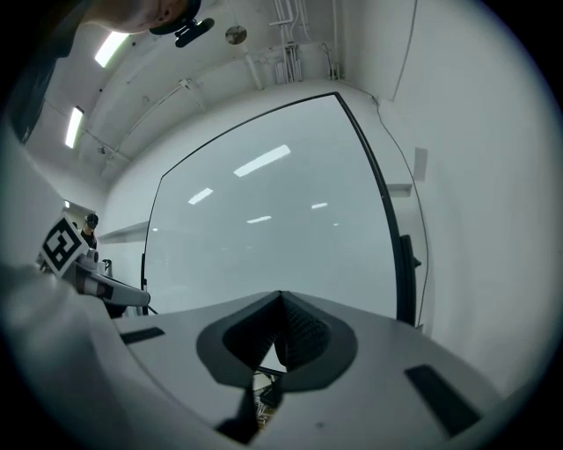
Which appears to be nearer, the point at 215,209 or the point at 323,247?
the point at 323,247

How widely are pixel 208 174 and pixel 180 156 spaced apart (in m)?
1.087

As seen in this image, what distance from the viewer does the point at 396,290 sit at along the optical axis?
19.3 centimetres

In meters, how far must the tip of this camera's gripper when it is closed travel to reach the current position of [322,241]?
0.188

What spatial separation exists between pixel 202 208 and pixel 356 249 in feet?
1.611

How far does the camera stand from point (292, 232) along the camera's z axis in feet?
0.979

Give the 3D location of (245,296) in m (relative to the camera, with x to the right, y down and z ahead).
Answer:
(-0.090, 0.178, 0.298)

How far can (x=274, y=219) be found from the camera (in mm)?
322

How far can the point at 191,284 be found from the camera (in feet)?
1.233

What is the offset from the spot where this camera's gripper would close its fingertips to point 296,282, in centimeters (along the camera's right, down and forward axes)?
(3.8, 7.0, 16.1)

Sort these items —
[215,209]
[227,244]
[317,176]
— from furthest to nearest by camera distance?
[215,209] → [227,244] → [317,176]

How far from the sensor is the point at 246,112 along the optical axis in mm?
1031

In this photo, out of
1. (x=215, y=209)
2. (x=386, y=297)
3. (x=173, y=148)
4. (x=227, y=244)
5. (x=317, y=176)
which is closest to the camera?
(x=386, y=297)

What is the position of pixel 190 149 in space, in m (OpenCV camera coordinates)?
(-0.925, -0.755, 1.075)

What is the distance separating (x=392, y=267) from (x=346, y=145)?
0.312m

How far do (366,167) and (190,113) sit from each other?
2431 mm

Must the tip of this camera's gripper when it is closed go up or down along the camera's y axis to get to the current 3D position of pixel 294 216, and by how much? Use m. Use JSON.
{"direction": "up", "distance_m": 0.072}

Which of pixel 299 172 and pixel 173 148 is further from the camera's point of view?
pixel 173 148

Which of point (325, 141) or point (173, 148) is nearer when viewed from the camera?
point (325, 141)

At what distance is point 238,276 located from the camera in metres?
0.319

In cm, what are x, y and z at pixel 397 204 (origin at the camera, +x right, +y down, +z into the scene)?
(65.3, -11.6, 61.3)

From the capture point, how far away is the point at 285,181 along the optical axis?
0.338 meters

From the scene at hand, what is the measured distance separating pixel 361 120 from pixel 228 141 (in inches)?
38.68

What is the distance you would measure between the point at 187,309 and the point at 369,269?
1.827 ft

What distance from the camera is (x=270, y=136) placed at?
1.340 feet

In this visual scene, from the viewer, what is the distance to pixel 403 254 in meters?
0.201

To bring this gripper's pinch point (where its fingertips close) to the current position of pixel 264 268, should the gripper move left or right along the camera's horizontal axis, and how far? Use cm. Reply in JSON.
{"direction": "left", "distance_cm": 3.5}
